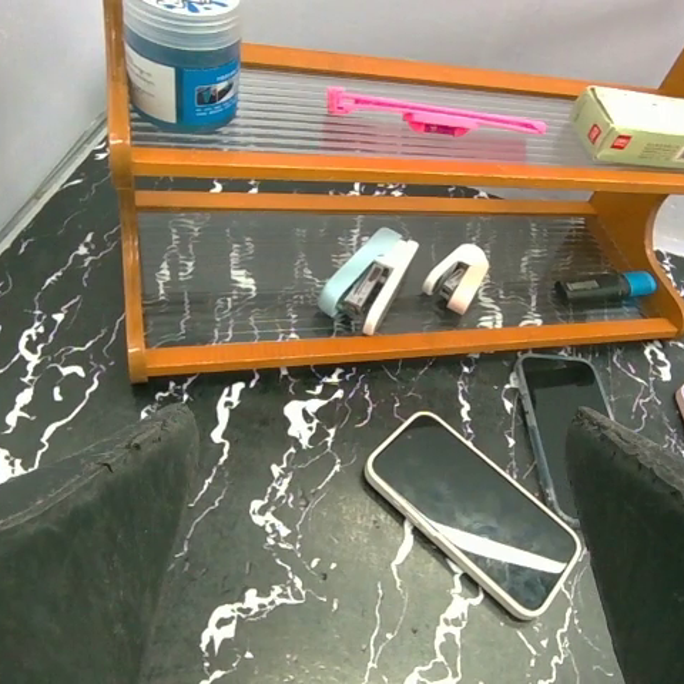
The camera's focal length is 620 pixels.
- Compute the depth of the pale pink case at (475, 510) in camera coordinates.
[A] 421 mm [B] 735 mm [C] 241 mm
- A
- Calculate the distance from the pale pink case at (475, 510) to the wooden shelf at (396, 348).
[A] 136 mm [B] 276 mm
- A
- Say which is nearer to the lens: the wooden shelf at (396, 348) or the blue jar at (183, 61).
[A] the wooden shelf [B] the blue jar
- B
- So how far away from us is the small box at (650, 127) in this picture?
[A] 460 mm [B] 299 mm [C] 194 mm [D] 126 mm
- A
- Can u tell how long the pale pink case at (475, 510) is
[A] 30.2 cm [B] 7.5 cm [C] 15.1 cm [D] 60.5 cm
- C
